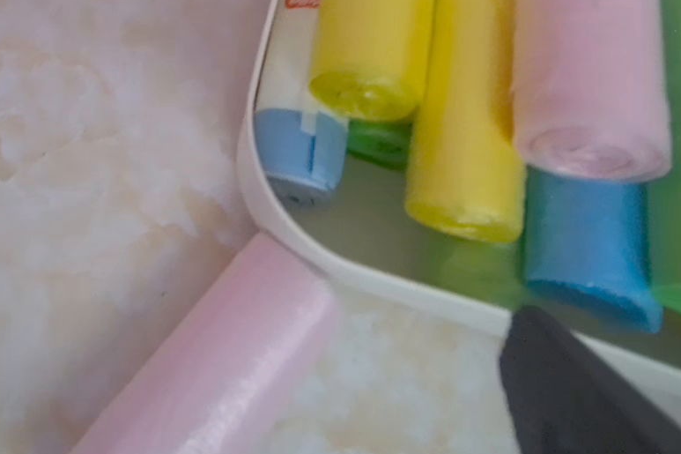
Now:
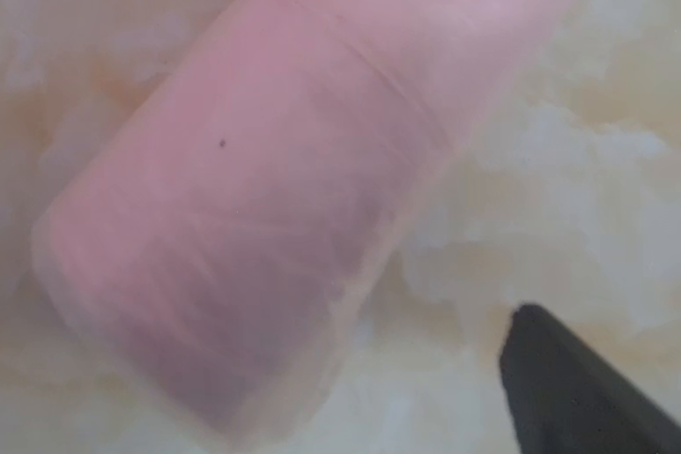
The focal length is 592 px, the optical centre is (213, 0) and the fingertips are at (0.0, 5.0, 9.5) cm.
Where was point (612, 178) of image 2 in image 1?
out of view
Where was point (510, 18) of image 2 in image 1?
[252, 407]
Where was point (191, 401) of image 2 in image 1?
out of view
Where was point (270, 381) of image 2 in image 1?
out of view
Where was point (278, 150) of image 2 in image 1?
out of view
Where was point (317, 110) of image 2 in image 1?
out of view
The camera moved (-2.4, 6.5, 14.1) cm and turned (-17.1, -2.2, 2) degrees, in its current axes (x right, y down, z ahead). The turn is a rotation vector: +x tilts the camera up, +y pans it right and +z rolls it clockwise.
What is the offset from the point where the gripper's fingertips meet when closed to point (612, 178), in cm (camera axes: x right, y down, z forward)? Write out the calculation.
In image 1: out of view, so can't triangulate
Depth by eye ≈ 13.9 cm
Right of the camera ≈ 9.4 cm
Down from the camera ≈ 3.9 cm
Offset = (right, down, depth) - fingertips = (9.4, 3.9, 13.9) - (0.0, 5.0, 9.5) = (9.4, -1.1, 4.4) cm
Between the fingers? no
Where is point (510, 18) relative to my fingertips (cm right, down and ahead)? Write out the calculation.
In image 1: (252, 407)
Lens distortion: small
Without the rotation = (252, 407) rotated by (17.1, 2.2, -2) degrees = (278, 185)
Disparity in x = 278 - 510 = -232 px
Pixels from centre = 278 - 213 = 65 px
Depth = (focal length × move right - pixels from centre × move ahead) / disparity = (592 × (-2.4) - 65 × 14.1) / (-232) = (-1420.8 - 916.5) / (-232) = -2337.3 / (-232) = 10.1 cm
Right of the camera = (x - centre x) × depth / focal length = (510 - 213) × 10.1 / 592 = 5.1 cm
Down from the camera = (y - centre y) × depth / focal length = (18 - 0) × 10.1 / 592 = 0.3 cm
Offset = (right, down, depth) - fingertips = (5.1, 0.3, 10.1) - (0.0, 5.0, 9.5) = (5.1, -4.7, 0.6) cm
Between the fingers? no
